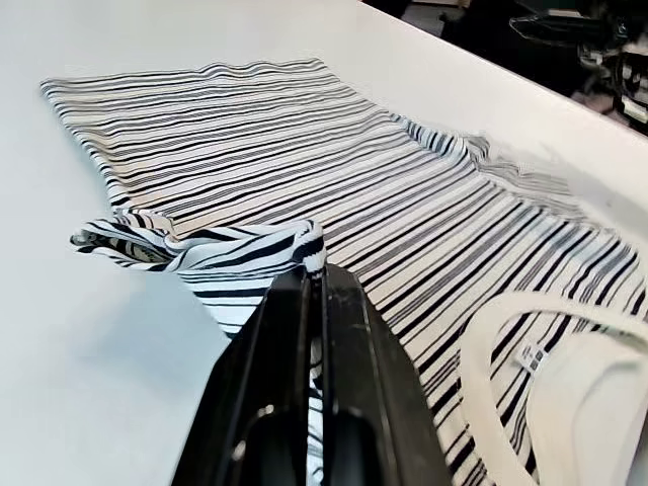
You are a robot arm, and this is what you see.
Is the spot at (95, 89) or is the spot at (618, 354) the farther one from the camera? Answer: Farther: the spot at (95, 89)
How far is the spot at (322, 63) from where the picture was taken (millimeters)? Answer: 440 millimetres.
The spot at (168, 330) vs the spot at (105, 169): is the first one nearer the camera? Answer: yes
Measure the straight-line distance from the spot at (95, 89) to the spot at (35, 354). Report lengths in millimeters. Answer: My estimate is 253 millimetres.
